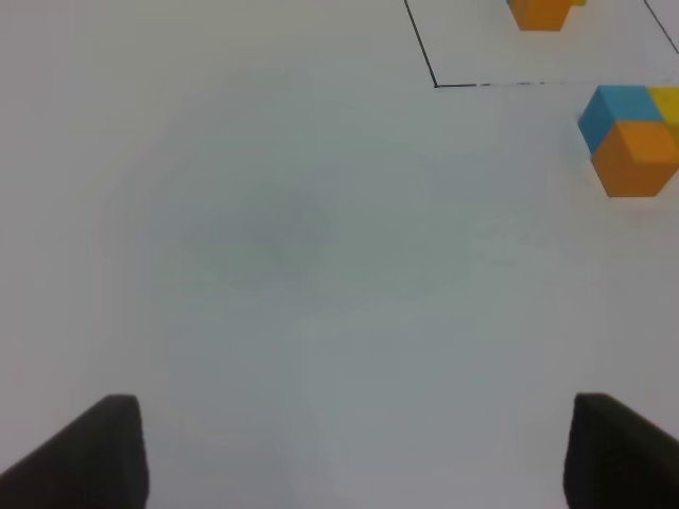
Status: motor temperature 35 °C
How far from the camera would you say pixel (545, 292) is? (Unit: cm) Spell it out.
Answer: forty-two centimetres
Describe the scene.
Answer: A plain grey surface fills most of the view, with dark gripper fingers in the two bottom corners. Orange, blue and yellow blocks sit together at the right edge, and more blocks in the same colours are cut off at the top. Thin black lines run across the upper right.
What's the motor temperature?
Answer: 35 °C
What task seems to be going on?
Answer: Unclear, possibly handling coloured blocks
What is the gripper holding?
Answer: Nothing
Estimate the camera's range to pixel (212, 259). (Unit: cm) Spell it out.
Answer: forty-one centimetres
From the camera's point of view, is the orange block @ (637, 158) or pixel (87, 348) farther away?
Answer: the orange block @ (637, 158)
